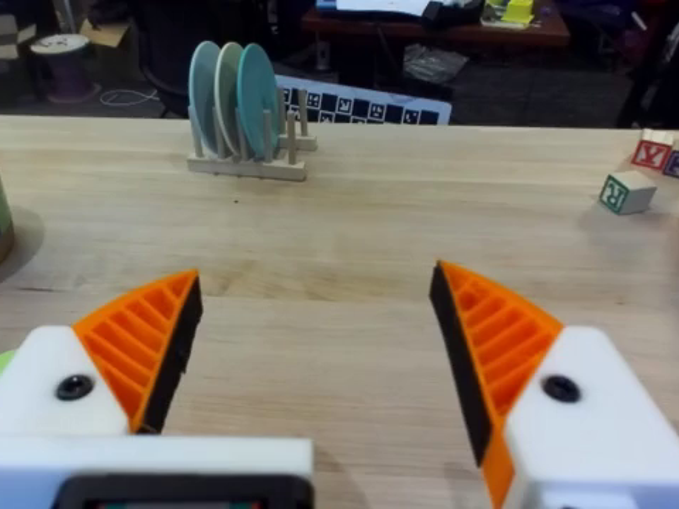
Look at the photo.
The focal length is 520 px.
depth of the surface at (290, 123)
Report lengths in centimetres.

50.7 cm.

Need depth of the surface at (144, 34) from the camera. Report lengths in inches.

70.8 in.

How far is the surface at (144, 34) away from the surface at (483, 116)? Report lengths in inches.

73.1 in.

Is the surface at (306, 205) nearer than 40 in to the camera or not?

Yes.

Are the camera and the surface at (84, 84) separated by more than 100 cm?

Yes.

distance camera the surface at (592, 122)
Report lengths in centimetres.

291.0 cm.

